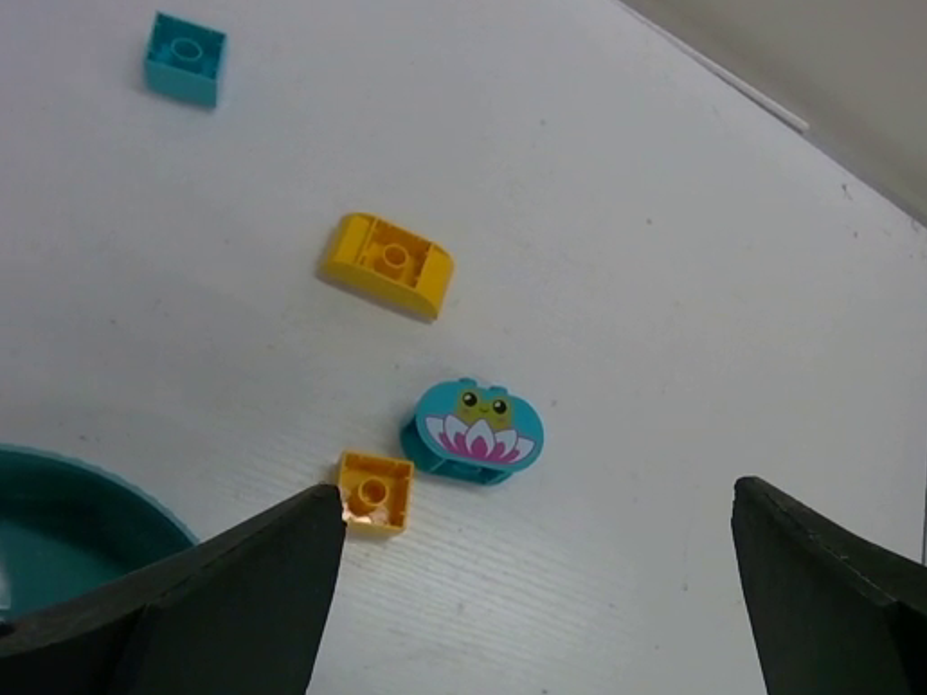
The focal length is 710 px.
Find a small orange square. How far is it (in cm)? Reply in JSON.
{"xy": [371, 481], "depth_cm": 31.4}
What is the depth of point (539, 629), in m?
0.347
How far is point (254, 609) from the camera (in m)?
0.106
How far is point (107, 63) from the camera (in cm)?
34.0
